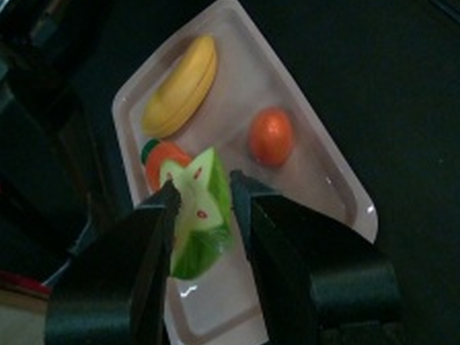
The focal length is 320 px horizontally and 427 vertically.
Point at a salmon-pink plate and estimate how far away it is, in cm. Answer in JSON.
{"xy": [319, 187], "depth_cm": 22.0}
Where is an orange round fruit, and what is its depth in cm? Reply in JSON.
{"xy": [274, 136], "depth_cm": 21.9}
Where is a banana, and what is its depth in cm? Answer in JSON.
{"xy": [185, 81], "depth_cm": 26.9}
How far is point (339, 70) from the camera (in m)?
0.24
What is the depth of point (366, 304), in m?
0.07
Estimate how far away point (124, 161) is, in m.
0.29
